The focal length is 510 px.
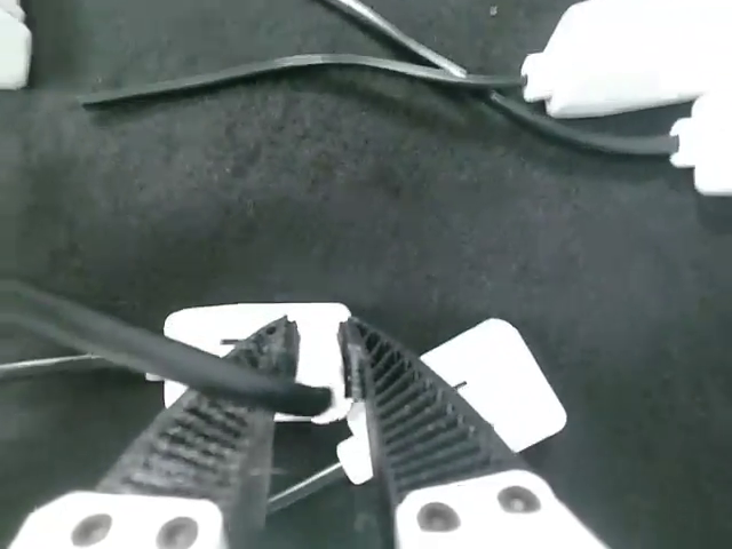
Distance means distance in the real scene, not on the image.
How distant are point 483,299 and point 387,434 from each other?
71 millimetres

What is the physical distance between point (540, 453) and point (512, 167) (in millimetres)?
85

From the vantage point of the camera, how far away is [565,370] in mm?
150

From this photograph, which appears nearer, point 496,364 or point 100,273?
point 496,364

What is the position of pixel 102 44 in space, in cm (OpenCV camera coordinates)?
(-9.3, -7.8, 17.5)

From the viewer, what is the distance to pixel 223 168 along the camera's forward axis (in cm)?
16.9

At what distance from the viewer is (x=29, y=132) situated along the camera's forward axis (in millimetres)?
177

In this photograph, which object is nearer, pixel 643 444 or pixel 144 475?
pixel 144 475

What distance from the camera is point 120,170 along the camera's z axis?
0.566ft

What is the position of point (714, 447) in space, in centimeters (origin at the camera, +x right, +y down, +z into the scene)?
(9.4, 4.8, 14.4)

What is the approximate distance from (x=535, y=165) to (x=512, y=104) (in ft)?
0.065

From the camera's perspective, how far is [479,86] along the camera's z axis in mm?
158

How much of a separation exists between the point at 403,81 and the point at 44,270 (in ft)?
0.440

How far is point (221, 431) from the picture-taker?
0.094 m

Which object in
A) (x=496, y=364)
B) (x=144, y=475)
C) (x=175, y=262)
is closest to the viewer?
(x=144, y=475)

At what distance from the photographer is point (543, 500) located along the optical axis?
0.254 feet

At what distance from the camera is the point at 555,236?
0.155m

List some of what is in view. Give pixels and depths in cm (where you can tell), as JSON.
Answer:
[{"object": "black cord", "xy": [138, 349]}, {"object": "white block", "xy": [231, 324], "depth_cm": 15.8}]
